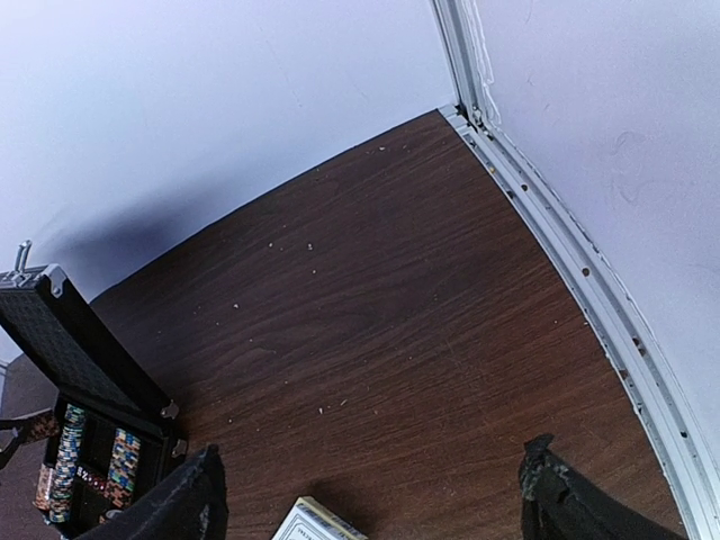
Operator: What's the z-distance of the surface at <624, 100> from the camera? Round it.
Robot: 8 inches.
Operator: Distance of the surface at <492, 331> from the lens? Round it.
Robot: 12 inches.
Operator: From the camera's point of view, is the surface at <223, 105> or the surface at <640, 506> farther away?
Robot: The surface at <223, 105>.
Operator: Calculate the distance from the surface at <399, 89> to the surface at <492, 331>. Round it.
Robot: 13 inches.
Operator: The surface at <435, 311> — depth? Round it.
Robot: 13 inches.
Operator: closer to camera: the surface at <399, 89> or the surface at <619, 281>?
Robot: The surface at <619, 281>.
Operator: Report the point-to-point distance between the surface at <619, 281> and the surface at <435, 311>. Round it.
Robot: 8 inches.
